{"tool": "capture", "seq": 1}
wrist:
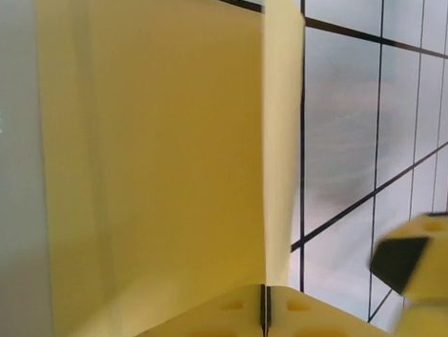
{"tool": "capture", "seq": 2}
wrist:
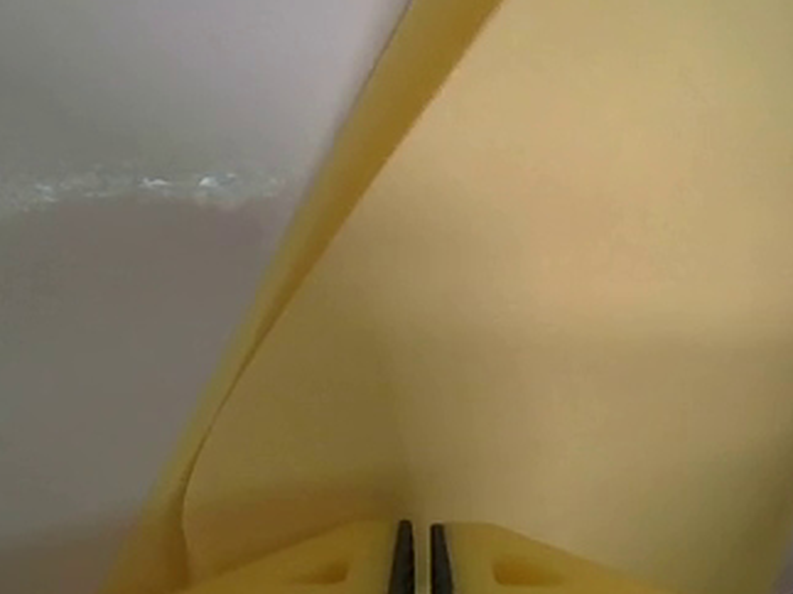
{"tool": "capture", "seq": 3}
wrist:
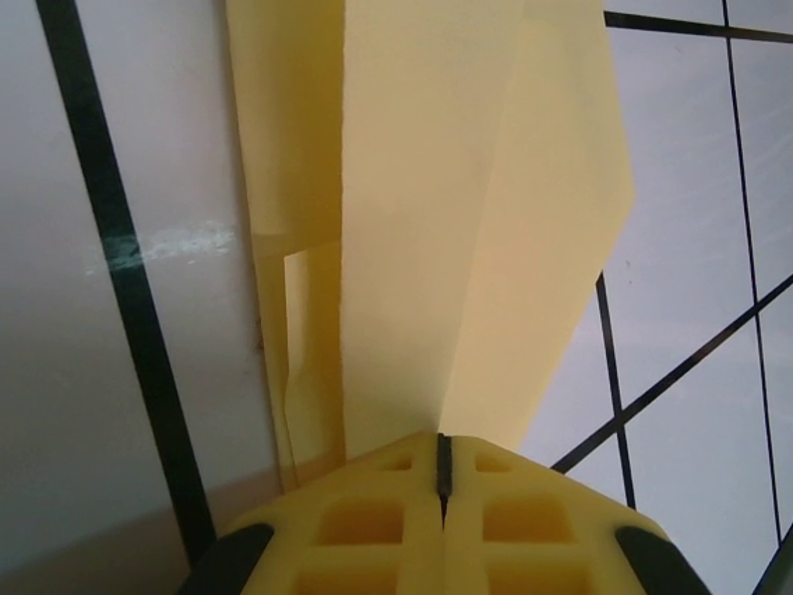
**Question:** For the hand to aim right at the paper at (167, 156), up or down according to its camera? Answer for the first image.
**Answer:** up

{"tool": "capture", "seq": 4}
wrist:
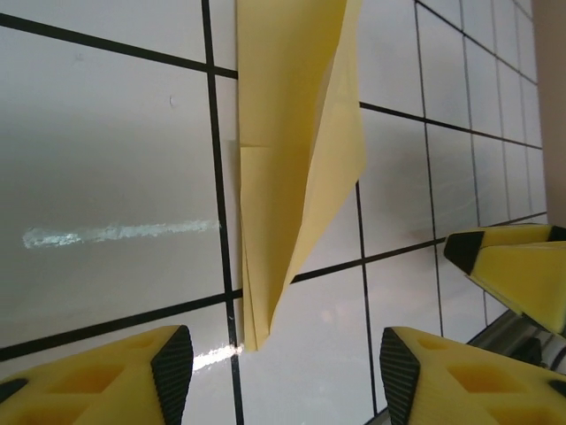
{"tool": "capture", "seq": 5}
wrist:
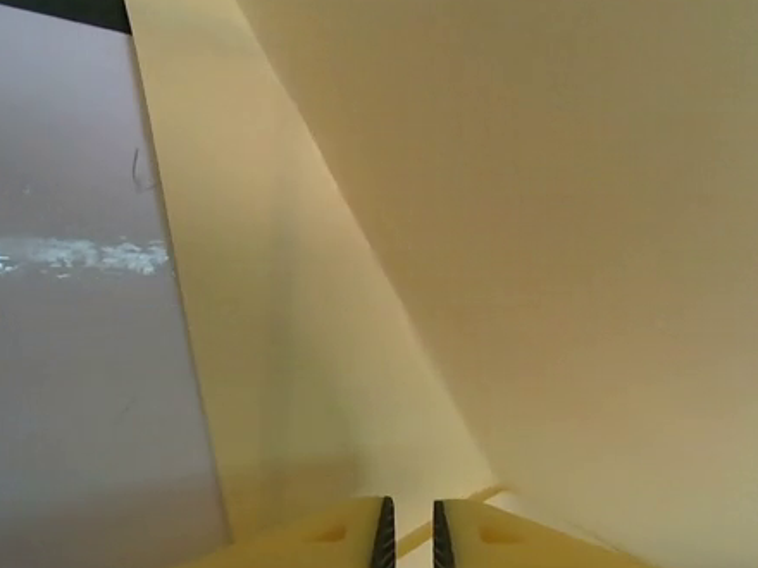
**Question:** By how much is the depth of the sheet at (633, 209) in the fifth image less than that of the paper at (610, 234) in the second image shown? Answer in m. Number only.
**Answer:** 0.032

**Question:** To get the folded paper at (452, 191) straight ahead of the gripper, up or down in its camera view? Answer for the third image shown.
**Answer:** up

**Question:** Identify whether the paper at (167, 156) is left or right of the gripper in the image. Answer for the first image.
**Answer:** left

